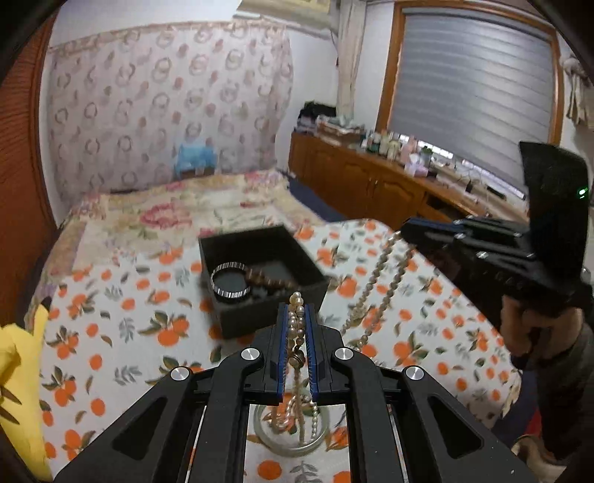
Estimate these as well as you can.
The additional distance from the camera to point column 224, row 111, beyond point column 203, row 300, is 1.395 meters.
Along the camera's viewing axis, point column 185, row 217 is 0.958 meters out.
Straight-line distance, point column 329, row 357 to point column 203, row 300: 0.234 meters.
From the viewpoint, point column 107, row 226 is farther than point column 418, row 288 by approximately 0.454 meters.
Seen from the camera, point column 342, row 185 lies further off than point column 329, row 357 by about 1.659 meters.
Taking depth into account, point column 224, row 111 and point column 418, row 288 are 2.045 meters apart.
